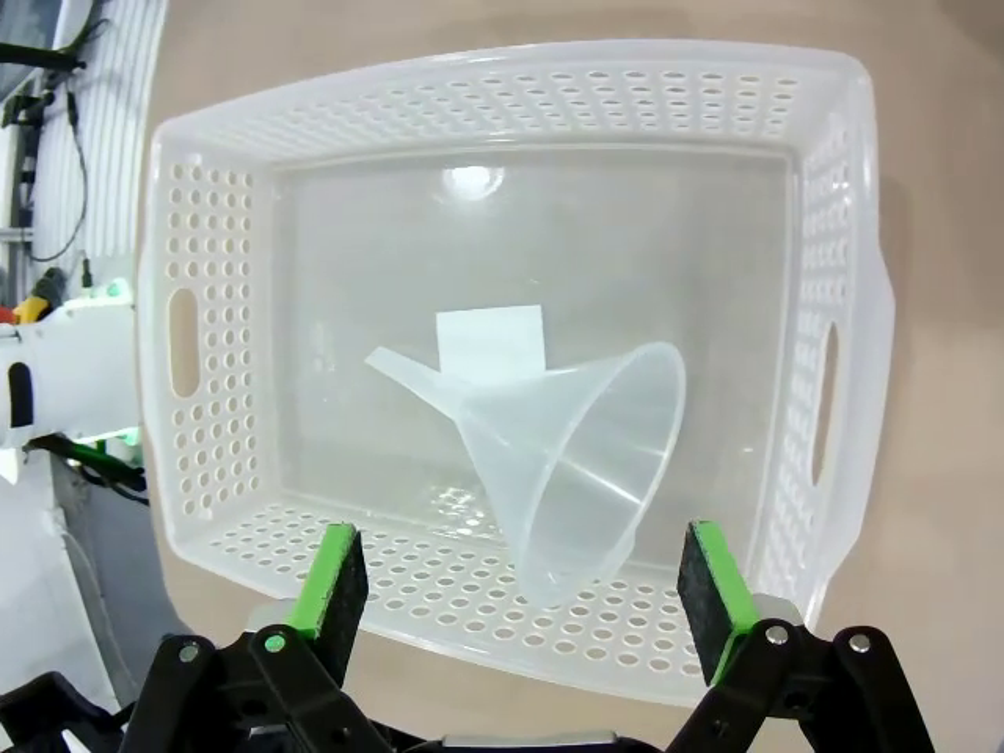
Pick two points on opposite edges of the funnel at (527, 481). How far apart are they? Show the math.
Real size ≈ 9.7 cm
Edges: (525, 380), (530, 601)
Apparent size = √((530 - 525)² + (601 - 380)²) = 221 px
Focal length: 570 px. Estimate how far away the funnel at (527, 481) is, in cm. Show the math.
Distance from the camera = focal length · real size / apparent size = 570 · 9.7 / 221 = 25.0 cm
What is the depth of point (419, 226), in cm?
25.7
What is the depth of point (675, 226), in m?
0.219
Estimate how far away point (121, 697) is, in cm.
224.9
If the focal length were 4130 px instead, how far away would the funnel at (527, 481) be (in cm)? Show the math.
Distance from the camera = focal length · real size / apparent size = 4130 · 9.7 / 221 = 181.3 cm
